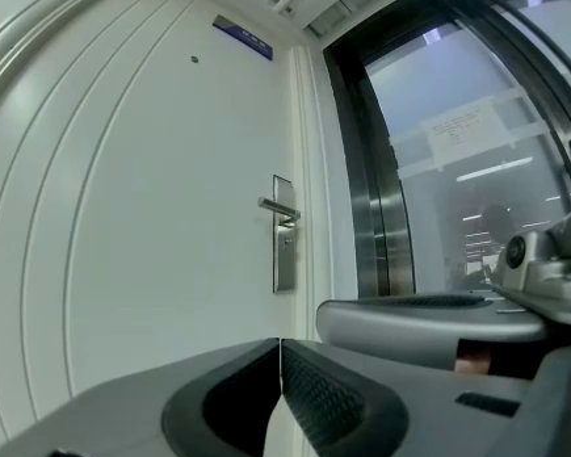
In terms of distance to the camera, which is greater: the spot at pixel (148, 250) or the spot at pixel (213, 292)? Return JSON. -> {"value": "spot at pixel (213, 292)"}
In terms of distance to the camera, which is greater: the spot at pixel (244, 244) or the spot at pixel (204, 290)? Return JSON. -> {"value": "spot at pixel (244, 244)"}
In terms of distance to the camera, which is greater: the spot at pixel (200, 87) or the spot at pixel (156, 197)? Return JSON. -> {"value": "spot at pixel (200, 87)"}
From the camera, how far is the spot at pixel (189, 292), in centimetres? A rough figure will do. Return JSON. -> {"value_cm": 35}
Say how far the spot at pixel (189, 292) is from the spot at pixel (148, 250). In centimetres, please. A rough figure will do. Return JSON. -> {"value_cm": 11}
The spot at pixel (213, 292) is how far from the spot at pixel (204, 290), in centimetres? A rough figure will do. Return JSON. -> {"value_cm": 2}
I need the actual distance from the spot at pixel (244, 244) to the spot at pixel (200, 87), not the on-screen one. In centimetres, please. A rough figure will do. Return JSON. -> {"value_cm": 45}
